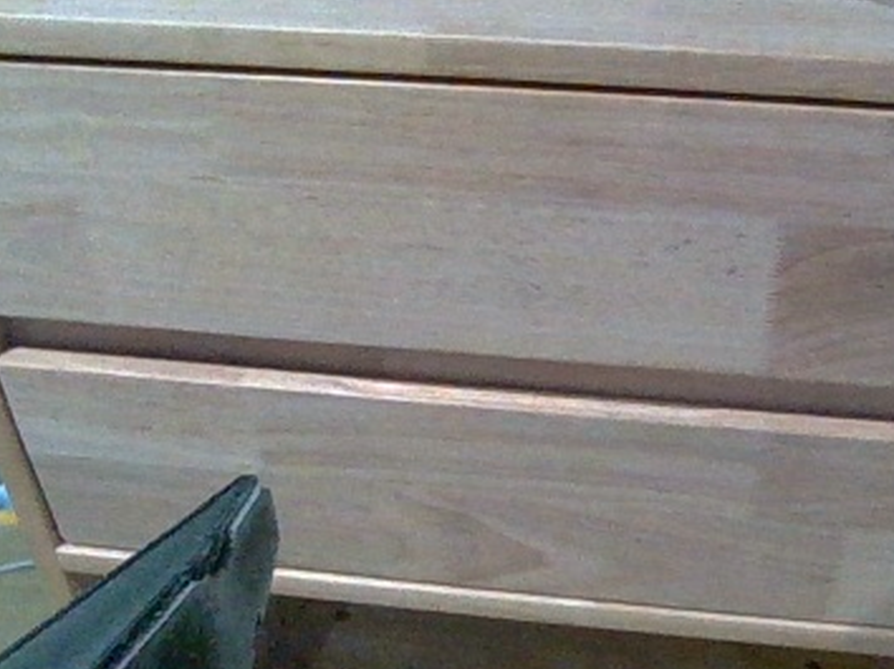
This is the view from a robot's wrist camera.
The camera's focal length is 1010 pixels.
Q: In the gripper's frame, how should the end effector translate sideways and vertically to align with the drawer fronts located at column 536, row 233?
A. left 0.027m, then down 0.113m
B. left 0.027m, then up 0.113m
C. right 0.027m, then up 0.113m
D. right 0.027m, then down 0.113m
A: A. left 0.027m, then down 0.113m
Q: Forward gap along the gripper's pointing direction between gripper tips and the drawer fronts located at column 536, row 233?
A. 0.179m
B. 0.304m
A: B. 0.304m
